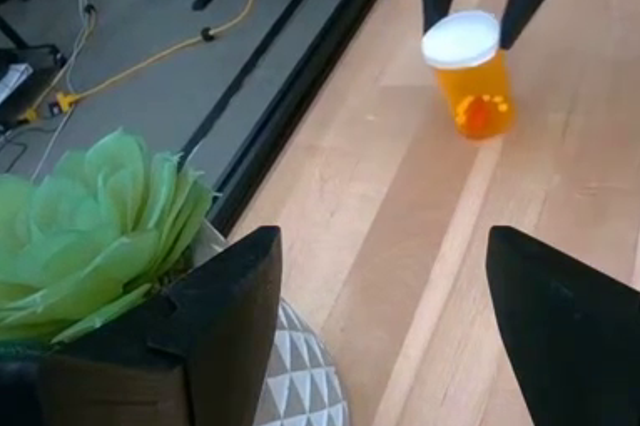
In the real world, how wide is the white cap located at (462, 39)? Measure in cm. 4.3 cm
